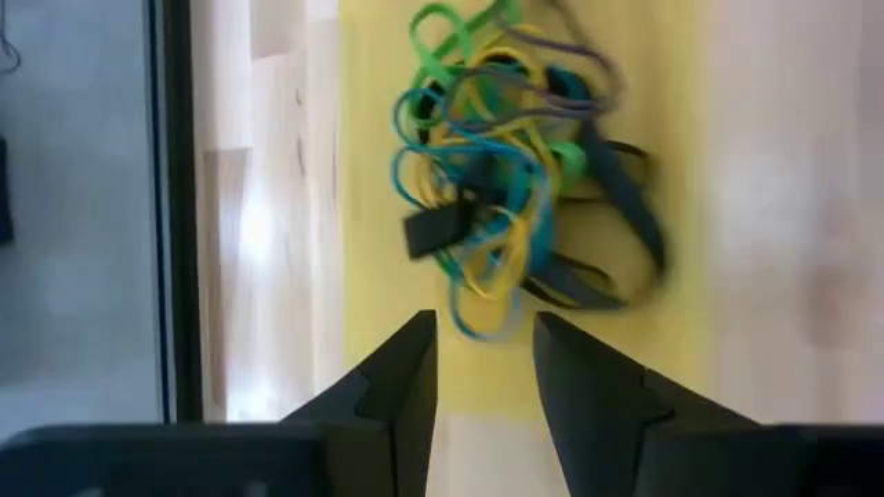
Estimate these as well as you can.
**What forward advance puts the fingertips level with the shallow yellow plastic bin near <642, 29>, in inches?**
4.7 inches.

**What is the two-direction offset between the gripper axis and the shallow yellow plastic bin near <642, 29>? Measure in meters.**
Right: 0.075 meters; up: 0.081 meters.

